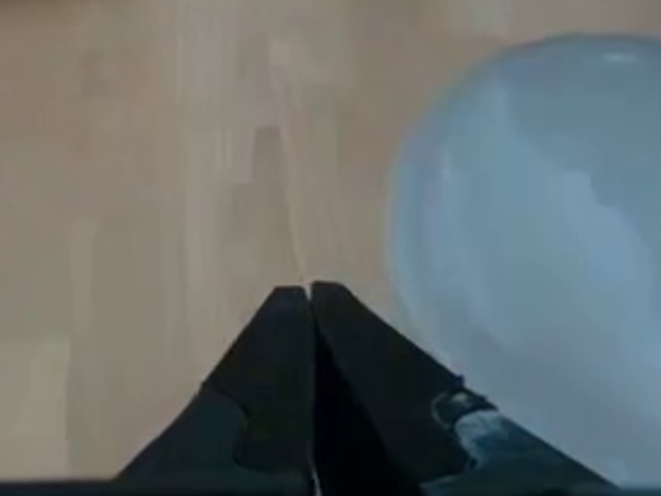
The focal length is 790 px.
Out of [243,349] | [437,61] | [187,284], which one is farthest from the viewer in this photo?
[437,61]

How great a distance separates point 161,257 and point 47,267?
0.04 m

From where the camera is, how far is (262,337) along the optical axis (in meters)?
0.09

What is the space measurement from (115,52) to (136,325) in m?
0.13

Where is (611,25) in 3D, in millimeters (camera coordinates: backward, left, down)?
(-426, -148, -119)

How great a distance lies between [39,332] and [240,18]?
0.18m

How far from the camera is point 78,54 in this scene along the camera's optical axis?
13.17 inches

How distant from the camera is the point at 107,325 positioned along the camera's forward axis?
0.911 ft

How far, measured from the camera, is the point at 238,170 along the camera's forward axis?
1.063 feet

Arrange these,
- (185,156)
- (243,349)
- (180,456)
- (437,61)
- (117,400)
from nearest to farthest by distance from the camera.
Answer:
(180,456), (243,349), (117,400), (185,156), (437,61)

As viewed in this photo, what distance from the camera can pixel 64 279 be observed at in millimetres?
282

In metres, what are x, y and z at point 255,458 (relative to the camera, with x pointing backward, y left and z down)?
(-0.063, 0.006, 0.016)

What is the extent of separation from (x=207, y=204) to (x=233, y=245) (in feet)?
0.07

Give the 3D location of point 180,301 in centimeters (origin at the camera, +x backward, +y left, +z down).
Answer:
(-28.9, 5.6, 2.0)

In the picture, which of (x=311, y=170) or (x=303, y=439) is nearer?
(x=303, y=439)

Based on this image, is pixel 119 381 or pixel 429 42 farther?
pixel 429 42

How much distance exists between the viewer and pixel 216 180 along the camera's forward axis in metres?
0.32

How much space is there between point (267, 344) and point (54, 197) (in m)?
0.24

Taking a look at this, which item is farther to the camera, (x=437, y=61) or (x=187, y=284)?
(x=437, y=61)

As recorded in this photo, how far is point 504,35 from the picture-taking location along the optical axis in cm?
40.4

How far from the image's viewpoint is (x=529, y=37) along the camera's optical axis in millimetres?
407

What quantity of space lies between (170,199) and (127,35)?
91 mm

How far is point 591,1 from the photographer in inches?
17.05
